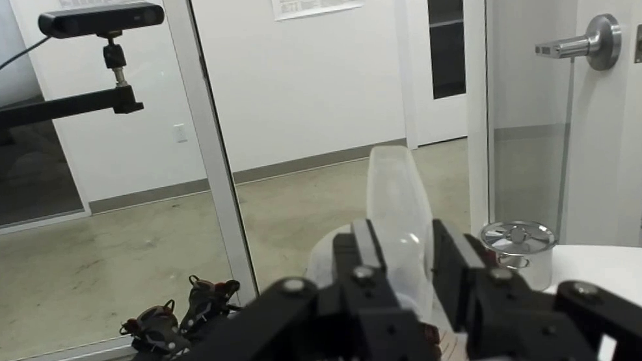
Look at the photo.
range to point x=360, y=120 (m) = 3.45
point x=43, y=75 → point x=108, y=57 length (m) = 1.79
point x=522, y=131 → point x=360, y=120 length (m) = 2.05
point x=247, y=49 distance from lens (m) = 3.12
